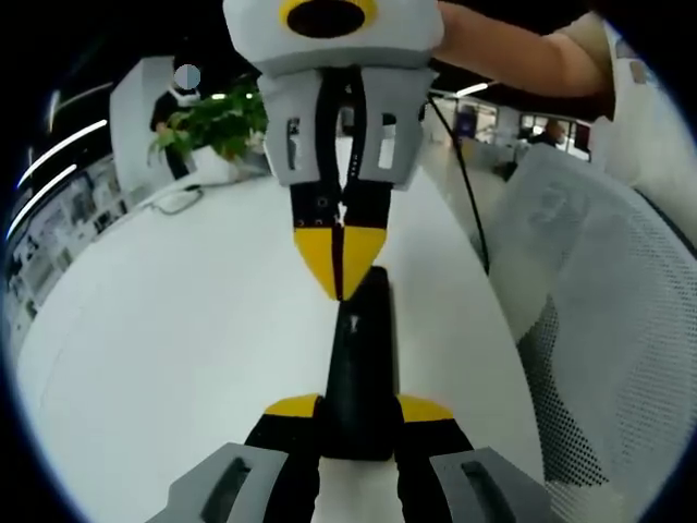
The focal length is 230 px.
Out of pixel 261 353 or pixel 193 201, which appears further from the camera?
pixel 193 201

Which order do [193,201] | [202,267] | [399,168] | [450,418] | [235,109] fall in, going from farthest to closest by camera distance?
[193,201], [235,109], [202,267], [399,168], [450,418]

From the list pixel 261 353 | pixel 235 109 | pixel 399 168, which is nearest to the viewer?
pixel 399 168

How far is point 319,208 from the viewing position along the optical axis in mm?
107

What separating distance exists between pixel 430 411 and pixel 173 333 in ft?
0.69

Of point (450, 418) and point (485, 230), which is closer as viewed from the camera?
point (450, 418)

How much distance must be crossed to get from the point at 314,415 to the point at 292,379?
61 mm

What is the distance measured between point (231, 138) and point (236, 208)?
26.5 cm

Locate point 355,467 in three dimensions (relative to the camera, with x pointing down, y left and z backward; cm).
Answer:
(9.8, 0.2, -9.3)

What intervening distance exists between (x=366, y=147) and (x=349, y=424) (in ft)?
0.45

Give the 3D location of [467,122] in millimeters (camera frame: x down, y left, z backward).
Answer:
(-2982, -2019, -3190)

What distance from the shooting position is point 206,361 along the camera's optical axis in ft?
0.46

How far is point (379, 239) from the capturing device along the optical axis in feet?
0.37

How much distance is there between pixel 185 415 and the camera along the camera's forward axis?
0.340 feet

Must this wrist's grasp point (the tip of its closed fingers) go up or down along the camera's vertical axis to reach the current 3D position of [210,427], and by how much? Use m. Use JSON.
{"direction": "down", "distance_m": 0.042}

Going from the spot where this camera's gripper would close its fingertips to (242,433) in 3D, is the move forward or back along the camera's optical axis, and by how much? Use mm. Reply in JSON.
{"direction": "back", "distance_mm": 21}

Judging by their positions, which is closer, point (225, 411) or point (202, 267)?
point (225, 411)

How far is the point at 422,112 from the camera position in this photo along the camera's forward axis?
0.291ft

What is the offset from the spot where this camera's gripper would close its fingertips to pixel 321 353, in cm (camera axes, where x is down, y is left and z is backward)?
(-0.2, 2.3, -2.7)

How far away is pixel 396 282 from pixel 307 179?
5.12 inches

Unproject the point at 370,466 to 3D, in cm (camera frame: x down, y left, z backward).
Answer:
(9.8, -0.6, -9.3)

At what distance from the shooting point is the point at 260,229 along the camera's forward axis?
11.59 inches

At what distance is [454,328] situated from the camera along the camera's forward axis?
0.16 metres

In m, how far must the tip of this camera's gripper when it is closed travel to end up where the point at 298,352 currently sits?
0.05

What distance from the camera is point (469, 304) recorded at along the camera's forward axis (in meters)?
0.18

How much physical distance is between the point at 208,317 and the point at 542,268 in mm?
368

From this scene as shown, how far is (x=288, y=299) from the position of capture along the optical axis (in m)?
0.19
